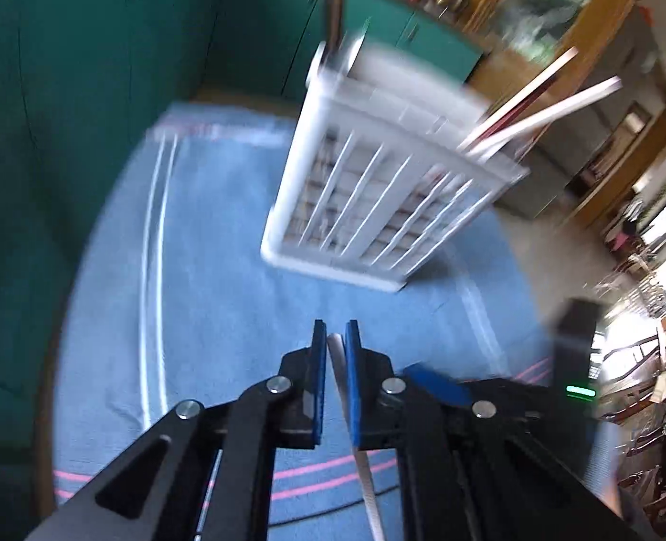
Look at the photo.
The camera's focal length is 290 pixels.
Query: What's the depth to the surface at x=352, y=392? Measure in inches. Just the number.
Result: 3.1
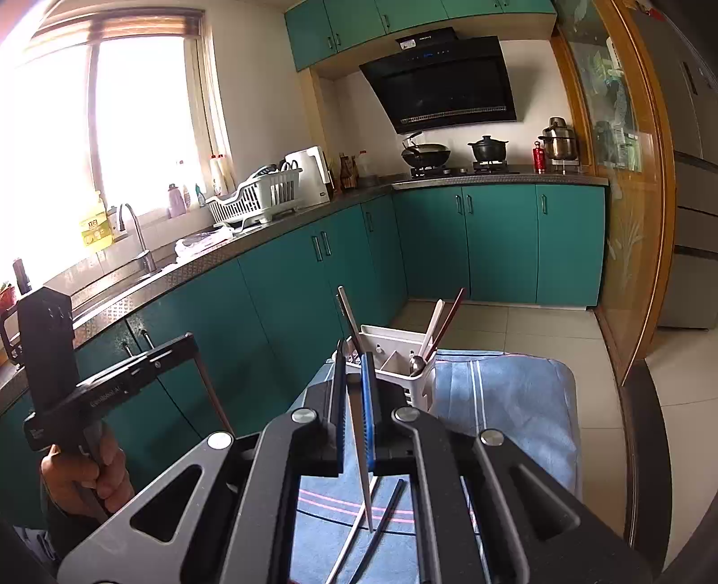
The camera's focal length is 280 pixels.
Query: What's the depth to the surface at x=319, y=110? Measure in inches. Just the number.
Result: 64.0
